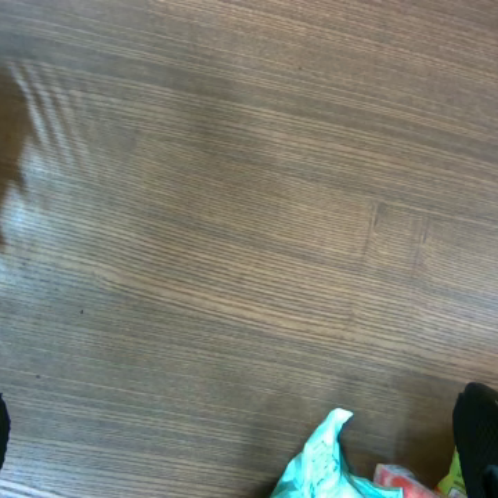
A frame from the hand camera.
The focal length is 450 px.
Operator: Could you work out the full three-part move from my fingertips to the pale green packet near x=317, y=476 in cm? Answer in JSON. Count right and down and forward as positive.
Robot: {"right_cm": 4.7, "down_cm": 15.2, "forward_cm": 9.9}
